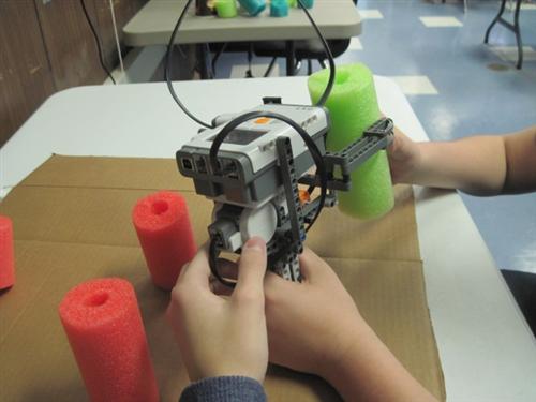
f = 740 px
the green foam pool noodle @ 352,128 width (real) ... 0.062 m.
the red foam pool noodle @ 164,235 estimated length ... 0.104 m.
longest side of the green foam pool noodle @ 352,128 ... 0.158 m.
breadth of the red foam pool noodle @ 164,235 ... 0.058 m.
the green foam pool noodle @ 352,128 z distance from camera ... 0.743 m.
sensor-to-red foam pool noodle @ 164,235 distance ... 0.777 m.
